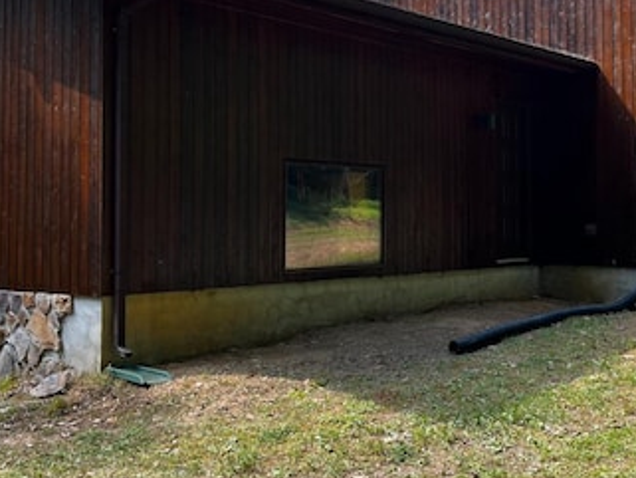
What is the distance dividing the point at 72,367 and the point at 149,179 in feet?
4.99

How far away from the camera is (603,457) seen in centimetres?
425

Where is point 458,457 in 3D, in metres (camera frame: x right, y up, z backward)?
(0.70, -1.08, -4.43)

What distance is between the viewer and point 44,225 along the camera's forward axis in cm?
721

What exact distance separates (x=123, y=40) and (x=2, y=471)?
3.27m

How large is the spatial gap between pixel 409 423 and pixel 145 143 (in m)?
3.17

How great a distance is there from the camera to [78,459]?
16.1 ft

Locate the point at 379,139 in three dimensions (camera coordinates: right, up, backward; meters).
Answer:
(0.61, 0.98, -8.67)

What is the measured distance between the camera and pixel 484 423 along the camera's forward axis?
4.87 meters

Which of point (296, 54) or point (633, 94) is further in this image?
point (633, 94)

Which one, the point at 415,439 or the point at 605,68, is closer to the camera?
the point at 415,439

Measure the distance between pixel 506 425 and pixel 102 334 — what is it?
10.5ft

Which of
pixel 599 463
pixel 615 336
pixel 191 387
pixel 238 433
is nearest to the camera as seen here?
pixel 599 463

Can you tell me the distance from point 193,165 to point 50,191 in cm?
113

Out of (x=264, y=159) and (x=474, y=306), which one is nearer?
(x=264, y=159)

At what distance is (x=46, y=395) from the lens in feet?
21.3

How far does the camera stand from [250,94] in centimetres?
757

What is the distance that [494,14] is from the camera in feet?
36.0

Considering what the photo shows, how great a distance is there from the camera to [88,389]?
21.0ft

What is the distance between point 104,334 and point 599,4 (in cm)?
680

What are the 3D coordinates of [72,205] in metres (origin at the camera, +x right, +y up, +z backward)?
(-1.88, 0.27, -6.98)

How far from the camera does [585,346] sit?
6796 mm

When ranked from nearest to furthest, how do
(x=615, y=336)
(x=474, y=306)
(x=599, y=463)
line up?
(x=599, y=463) < (x=615, y=336) < (x=474, y=306)
